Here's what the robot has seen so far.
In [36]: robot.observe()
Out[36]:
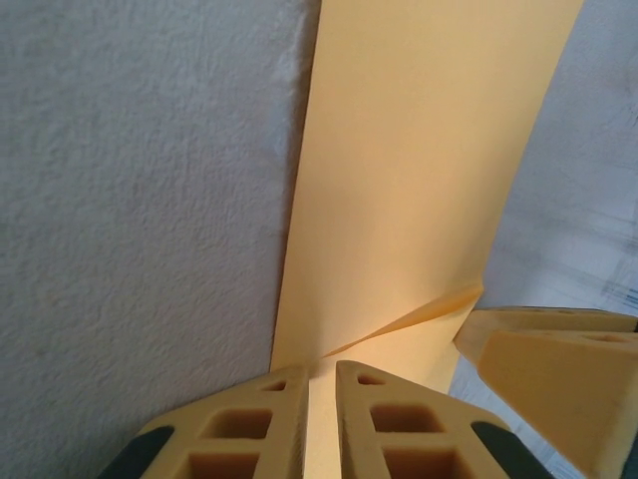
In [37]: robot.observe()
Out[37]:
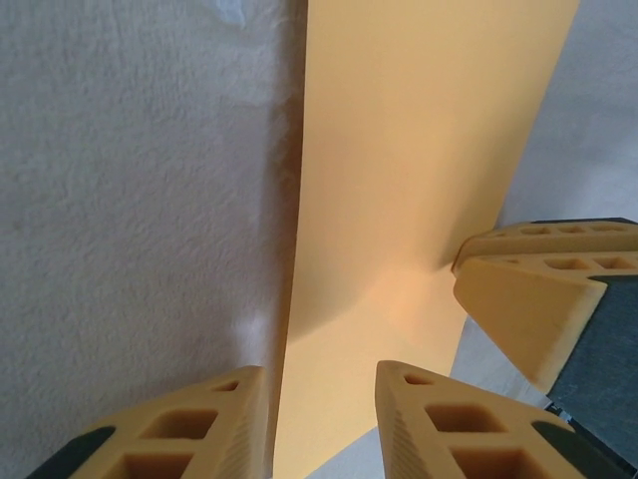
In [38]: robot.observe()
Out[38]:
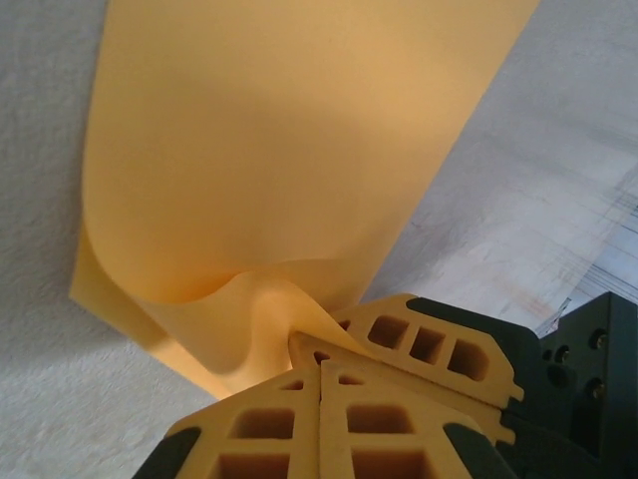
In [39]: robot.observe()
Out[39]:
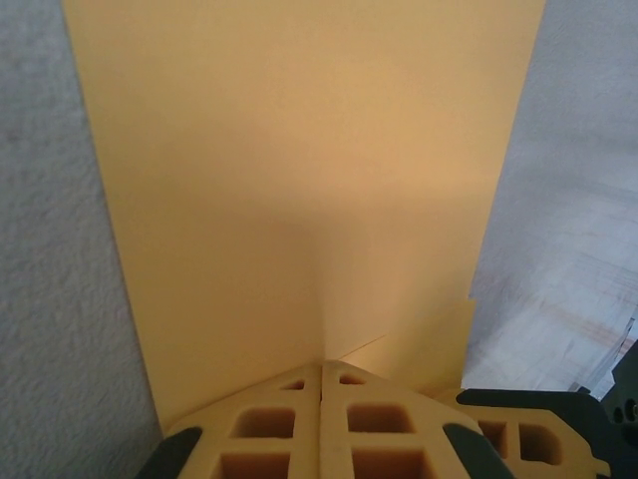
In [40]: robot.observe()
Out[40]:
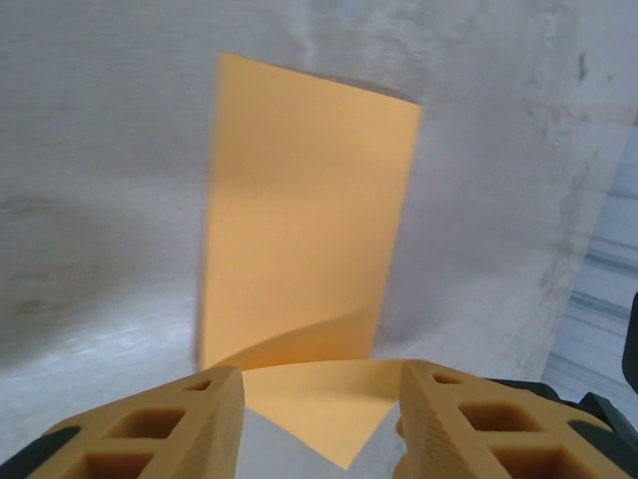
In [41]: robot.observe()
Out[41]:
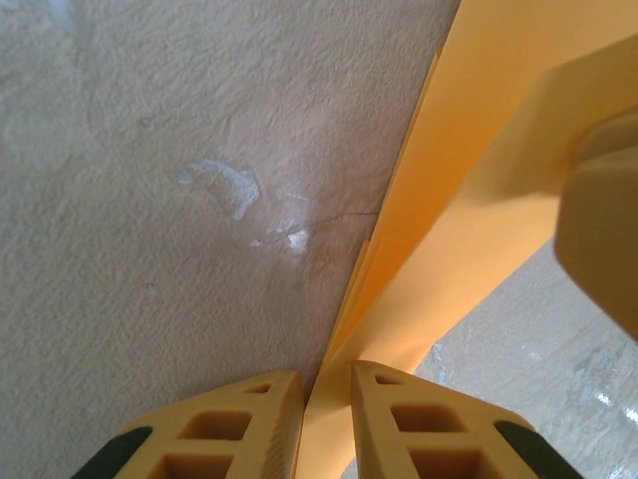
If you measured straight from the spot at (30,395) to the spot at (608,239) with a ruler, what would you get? 9.1 centimetres
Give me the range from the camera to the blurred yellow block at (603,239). 4.7 centimetres
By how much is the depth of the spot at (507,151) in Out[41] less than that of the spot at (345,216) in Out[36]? 2.0 centimetres
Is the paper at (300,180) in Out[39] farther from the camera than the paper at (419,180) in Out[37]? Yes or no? no
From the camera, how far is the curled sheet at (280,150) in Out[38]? 8.5 centimetres
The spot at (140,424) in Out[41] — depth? 6.5 centimetres
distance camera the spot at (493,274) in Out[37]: 11.8 centimetres
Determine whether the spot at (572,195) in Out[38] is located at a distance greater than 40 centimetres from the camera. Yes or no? no
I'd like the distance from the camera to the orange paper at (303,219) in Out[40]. 14.4 centimetres
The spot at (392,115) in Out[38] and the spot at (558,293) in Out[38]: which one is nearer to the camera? the spot at (392,115) in Out[38]
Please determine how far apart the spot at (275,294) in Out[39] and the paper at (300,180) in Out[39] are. 2.3 centimetres
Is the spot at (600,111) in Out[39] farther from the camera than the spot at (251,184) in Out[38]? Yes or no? yes
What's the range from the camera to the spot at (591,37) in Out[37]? 13.7 centimetres
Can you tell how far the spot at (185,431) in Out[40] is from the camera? 6.3 centimetres
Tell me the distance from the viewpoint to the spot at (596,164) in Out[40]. 45.8 centimetres
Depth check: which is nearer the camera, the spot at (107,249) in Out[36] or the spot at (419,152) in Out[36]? the spot at (107,249) in Out[36]
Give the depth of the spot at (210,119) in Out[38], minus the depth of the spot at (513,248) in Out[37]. -6.5 centimetres
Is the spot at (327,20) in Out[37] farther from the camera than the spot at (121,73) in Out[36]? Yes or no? yes
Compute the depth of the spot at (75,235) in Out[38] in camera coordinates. 6.6 centimetres
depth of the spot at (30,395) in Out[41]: 6.6 centimetres
